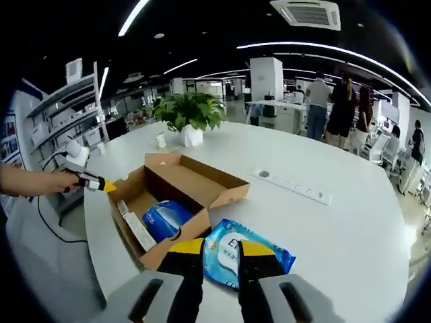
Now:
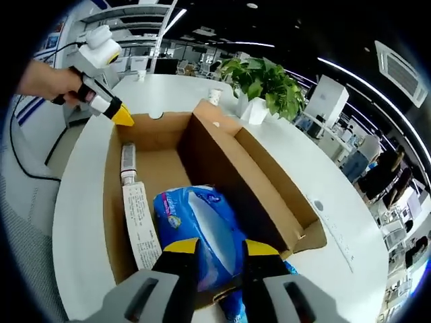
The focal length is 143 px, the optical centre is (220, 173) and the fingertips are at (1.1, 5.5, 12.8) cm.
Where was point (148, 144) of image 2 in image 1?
[130, 195]
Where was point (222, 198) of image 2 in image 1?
[173, 201]
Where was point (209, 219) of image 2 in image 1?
[168, 213]
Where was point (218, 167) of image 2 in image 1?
[167, 190]
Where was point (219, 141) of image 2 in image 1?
[165, 176]
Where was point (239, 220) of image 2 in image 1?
[185, 207]
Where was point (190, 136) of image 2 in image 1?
[150, 179]
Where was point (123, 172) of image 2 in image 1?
[123, 215]
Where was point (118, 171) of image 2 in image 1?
[120, 216]
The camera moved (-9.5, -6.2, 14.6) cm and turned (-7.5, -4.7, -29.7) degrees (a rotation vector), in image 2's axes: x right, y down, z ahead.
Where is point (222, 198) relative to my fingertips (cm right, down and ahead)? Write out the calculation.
Same point in image 1: (173, 201)
Lens distortion: too large to triangulate
Estimated depth: about 17.9 cm
Right of the camera = (x - centre x) * depth / focal length = (222 - 220) * 17.9 / 143 = 0.3 cm
Down from the camera = (y - centre y) * depth / focal length = (198 - 173) * 17.9 / 143 = 3.1 cm
Offset = (right, down, depth) - fingertips = (0.3, 3.1, 17.9) - (1.1, 5.5, 12.8) = (-0.8, -2.4, 5.1) cm
Would closing now pinch that exact spot? no
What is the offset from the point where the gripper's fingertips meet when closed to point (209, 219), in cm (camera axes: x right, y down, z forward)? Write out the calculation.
Same point in image 1: (168, 213)
Lens distortion: small
With the camera's turn undone = (168, 213) rotated by (7.5, 4.7, 29.7) degrees = (173, 167)
Parallax in y = 167 - 219 = -52 px
Pixels from centre = 167 - 173 = -6 px
Depth = (focal length * move down - pixels from centre * move ahead) / parallax = (143 * (-6.2) - (-6) * 14.6) / (-52) = (-886.6 - (-87.6)) / (-52) = -799 / (-52) = 15.4 cm
Right of the camera: about -1.3 cm
Down from the camera: about 5.2 cm
Offset = (right, down, depth) - fingertips = (-1.3, 5.2, 15.4) - (1.1, 5.5, 12.8) = (-2.4, -0.3, 2.6) cm
Would closing now pinch that exact spot? no
